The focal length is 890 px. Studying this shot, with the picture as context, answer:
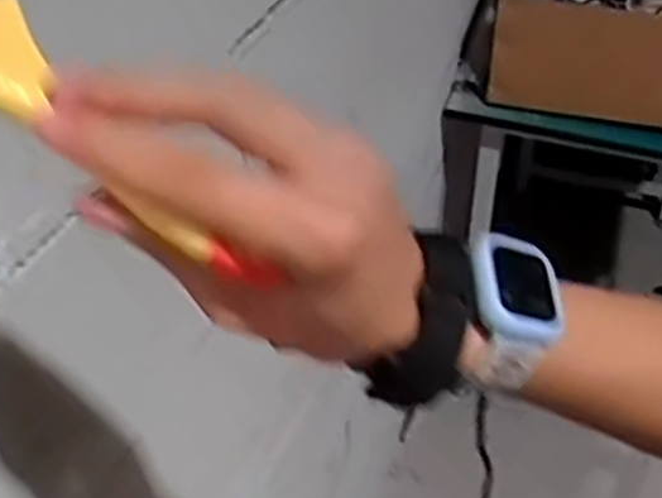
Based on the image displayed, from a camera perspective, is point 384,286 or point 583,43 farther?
point 583,43

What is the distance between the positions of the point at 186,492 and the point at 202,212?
54.05 inches

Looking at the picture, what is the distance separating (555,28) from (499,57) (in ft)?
0.389

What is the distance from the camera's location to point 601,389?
36.1cm

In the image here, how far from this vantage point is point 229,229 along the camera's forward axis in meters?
0.264

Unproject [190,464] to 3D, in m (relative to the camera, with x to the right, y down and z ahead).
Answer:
(-0.237, 0.368, 1.577)

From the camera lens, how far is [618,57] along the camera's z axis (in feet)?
4.384

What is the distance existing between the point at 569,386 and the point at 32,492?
0.313m

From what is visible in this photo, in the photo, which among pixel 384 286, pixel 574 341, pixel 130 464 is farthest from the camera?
pixel 130 464

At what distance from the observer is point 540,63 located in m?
1.398

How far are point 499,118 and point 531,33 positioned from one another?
187 millimetres

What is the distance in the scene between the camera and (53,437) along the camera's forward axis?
1.728ft

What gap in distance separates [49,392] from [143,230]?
0.267 meters

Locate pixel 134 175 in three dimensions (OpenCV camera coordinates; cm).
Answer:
(-5.5, -2.1, 26.3)

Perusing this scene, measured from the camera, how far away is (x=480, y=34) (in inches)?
63.17

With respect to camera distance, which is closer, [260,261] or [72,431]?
[260,261]

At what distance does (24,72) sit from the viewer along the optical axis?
0.892ft

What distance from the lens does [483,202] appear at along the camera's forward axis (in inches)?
63.87

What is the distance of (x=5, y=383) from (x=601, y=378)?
29.5 cm

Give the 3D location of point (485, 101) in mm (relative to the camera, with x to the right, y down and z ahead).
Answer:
(267, -254, 1505)

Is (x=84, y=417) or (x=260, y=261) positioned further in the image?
(x=84, y=417)

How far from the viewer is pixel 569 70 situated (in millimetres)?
1386

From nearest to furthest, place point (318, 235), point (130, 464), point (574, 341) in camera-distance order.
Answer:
point (318, 235), point (574, 341), point (130, 464)
